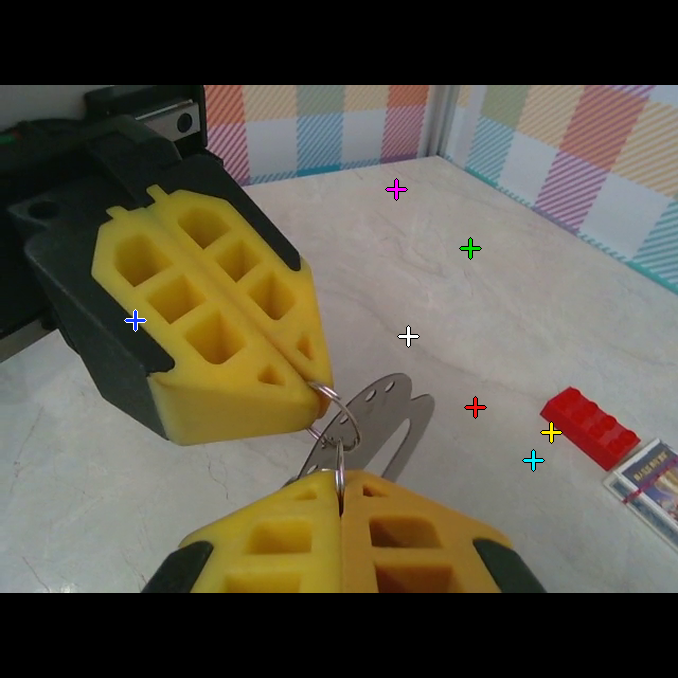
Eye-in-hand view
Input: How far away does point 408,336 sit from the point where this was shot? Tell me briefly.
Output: The distance between the lens and point 408,336 is 41.8 centimeters.
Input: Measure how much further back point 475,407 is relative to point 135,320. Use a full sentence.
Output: The depth of point 475,407 exceeds that of point 135,320 by 27.2 centimeters.
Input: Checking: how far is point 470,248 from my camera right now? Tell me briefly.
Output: Point 470,248 sits 54.5 centimeters from the camera.
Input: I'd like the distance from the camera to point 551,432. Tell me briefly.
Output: Point 551,432 has a depth from the camera of 34.2 centimeters.
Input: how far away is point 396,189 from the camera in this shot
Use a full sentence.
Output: Seen from the camera, point 396,189 lies at a depth of 66.4 centimeters.
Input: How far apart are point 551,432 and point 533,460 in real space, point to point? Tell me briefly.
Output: Between point 551,432 and point 533,460, the distance is 3.6 centimeters.
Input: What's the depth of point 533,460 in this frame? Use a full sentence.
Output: The distance between the camera and point 533,460 comes out to 32.2 centimeters.
